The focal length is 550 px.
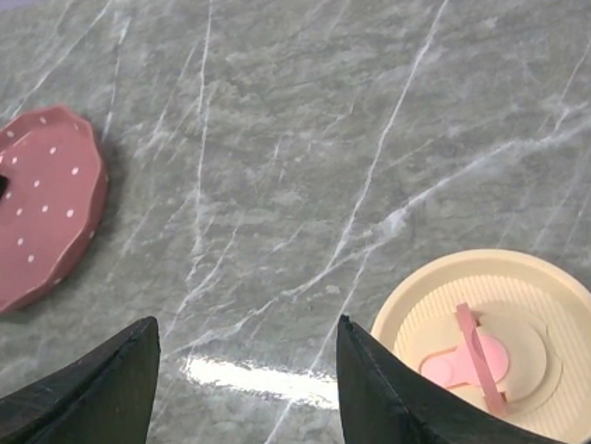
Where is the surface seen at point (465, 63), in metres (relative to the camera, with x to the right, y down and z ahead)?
(0.107, -0.099, 0.361)

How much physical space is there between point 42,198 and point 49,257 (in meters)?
0.064

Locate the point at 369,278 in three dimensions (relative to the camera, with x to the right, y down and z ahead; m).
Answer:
(0.043, 0.034, 0.327)

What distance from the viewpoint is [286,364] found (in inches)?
12.79

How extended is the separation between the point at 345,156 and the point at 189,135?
13.8 centimetres

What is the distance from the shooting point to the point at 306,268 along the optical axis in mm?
347

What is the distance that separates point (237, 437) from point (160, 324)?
0.329 feet

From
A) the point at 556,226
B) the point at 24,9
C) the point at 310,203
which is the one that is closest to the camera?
the point at 556,226

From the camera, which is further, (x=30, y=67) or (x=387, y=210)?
(x=30, y=67)

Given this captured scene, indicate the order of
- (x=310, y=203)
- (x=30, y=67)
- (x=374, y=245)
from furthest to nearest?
(x=30, y=67) > (x=310, y=203) > (x=374, y=245)

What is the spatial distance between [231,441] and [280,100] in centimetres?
24.2

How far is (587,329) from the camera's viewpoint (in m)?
0.256

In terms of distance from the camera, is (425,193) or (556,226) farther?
(425,193)

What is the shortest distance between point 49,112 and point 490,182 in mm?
384

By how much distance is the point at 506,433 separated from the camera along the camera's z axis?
0.074 m

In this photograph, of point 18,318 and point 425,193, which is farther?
point 18,318

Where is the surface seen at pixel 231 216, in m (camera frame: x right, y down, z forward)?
(-0.045, -0.003, 0.388)

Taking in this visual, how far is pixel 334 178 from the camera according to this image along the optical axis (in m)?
0.366

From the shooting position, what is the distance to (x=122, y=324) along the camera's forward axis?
0.389 m

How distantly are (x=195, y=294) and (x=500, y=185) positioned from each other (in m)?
0.204

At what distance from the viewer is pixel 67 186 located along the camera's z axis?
18.11 inches

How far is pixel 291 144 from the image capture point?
39.2cm

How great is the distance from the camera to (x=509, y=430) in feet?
0.249
